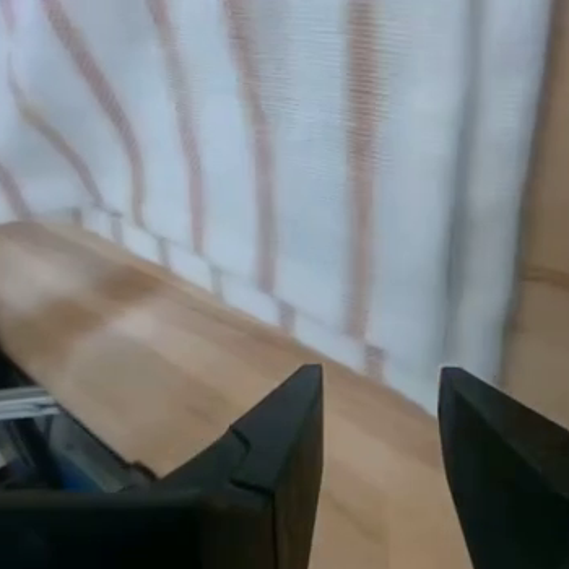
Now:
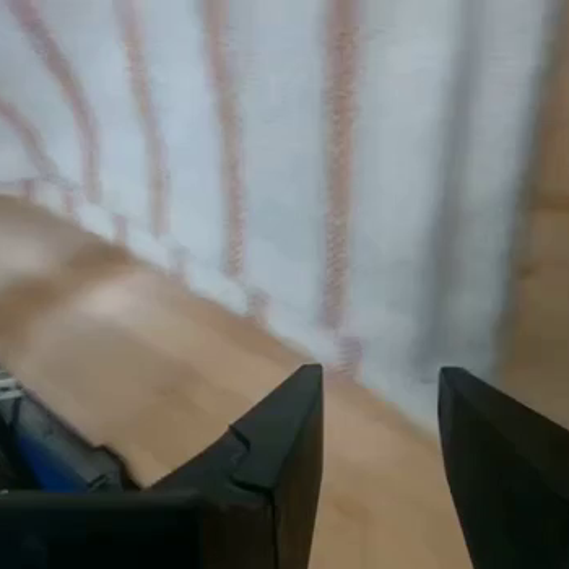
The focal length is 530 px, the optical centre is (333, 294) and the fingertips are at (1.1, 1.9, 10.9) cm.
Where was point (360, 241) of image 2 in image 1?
[379, 259]
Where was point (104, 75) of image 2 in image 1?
[152, 117]
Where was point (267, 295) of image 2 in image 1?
[295, 308]
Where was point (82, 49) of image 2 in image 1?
[133, 95]
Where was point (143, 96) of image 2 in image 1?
[187, 135]
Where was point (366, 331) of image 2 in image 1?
[384, 338]
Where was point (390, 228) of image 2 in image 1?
[406, 250]
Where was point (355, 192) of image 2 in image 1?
[375, 218]
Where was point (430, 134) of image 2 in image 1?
[438, 168]
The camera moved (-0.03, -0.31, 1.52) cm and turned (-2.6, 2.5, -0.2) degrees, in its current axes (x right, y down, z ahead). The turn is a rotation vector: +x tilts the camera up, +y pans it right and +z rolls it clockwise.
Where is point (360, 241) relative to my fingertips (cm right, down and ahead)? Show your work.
Match in image 1: (379, 259)
Lens distortion: small
Corrected for the turn = (379, 259) rotated by (2.6, -2.5, 0.2) degrees = (356, 235)
Shift in y = 235 - 241 = -6 px, too small to triangulate
Estimated depth ≈ 11.4 cm
Right of the camera = (x - centre x) · depth / focal length = (360 - 333) · 11.4 / 530 = 0.6 cm
Down from the camera = (y - centre y) · depth / focal length = (241 - 294) · 11.4 / 530 = -1.1 cm
From the fingertips = (right, down, depth) - fingertips = (0.6, -1.1, 11.4) - (1.1, 1.9, 10.9) = (-0.5, -3.0, 0.5) cm
Between the fingers? no
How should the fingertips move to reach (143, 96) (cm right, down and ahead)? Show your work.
Match in image 1: (187, 135)
Lens distortion: small
Corrected for the turn = (187, 135) rotated by (2.6, -2.5, 0.2) degrees = (160, 106)
Shift in x = 160 - 143 = 17 px
Pixels from centre = 160 - 333 = -173 px
Depth = (focal length · move right - pixels from centre · move ahead) / shift = (530 · (-0.03) - (-173) · 1.52) / 17 = (-15.9 - (-262.96)) / 17 = 247.06 / 17 = 14.5 cm
Right of the camera = (x - centre x) · depth / focal length = (143 - 333) · 14.5 / 530 = -5.2 cm
Down from the camera = (y - centre y) · depth / focal length = (96 - 294) · 14.5 / 530 = -5.4 cm
From the fingertips = (right, down, depth) - fingertips = (-5.2, -5.4, 14.5) - (1.1, 1.9, 10.9) = (-6.3, -7.3, 3.6) cm
Between the fingers? no
